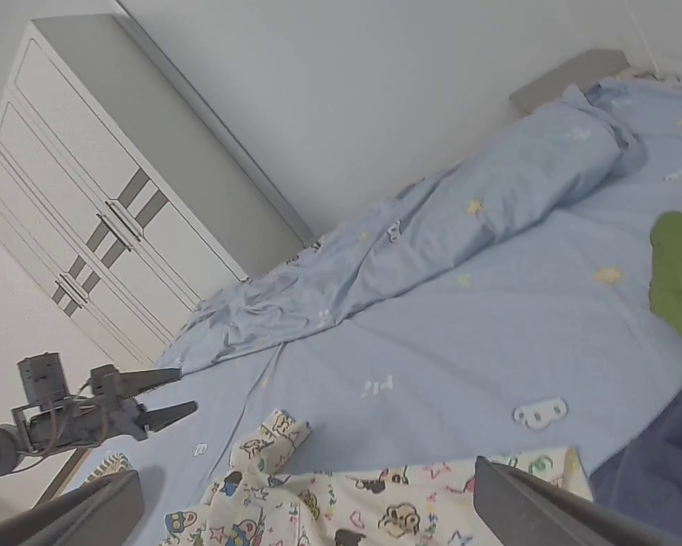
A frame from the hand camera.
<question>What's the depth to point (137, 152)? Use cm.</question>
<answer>~127.6 cm</answer>
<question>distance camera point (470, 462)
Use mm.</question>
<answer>~312 mm</answer>
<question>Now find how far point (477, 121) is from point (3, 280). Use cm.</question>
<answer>~317.0 cm</answer>
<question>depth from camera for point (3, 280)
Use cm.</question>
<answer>~202.0 cm</answer>
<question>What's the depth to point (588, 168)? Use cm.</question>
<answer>~50.7 cm</answer>
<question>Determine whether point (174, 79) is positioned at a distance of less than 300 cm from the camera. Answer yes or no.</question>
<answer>yes</answer>
